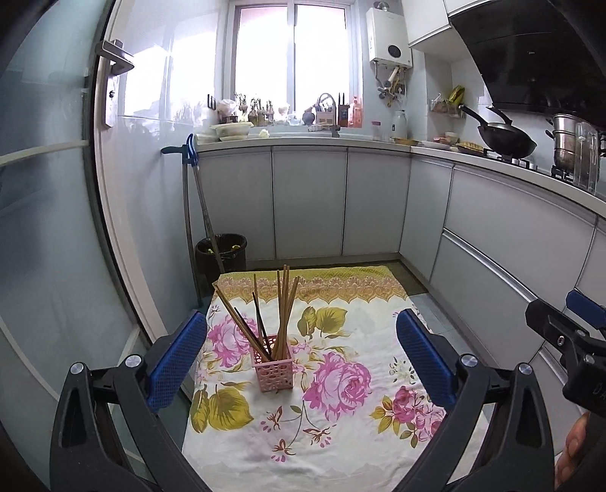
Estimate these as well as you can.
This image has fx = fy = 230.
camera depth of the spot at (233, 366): 18 inches
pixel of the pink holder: (274, 369)
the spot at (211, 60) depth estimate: 45 inches
